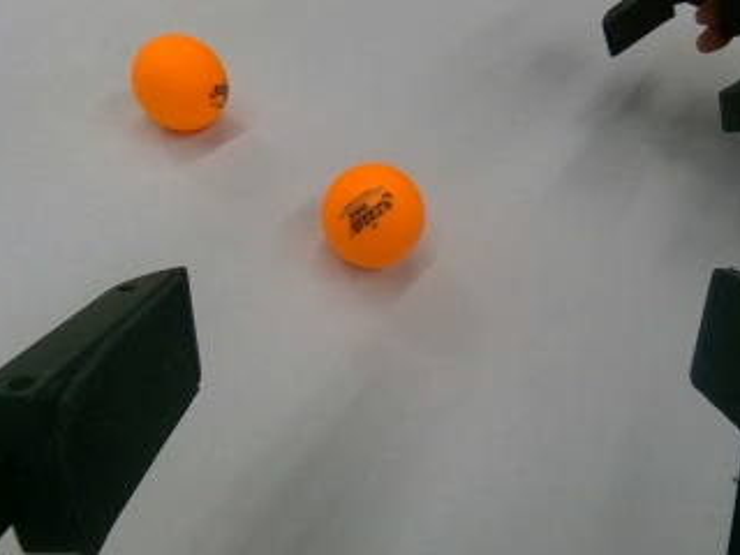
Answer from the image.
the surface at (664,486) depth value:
17.1 centimetres
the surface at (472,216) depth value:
23.4 centimetres
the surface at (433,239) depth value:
22.1 centimetres
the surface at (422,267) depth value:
21.2 centimetres
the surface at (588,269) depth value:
22.5 centimetres
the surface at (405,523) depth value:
15.3 centimetres
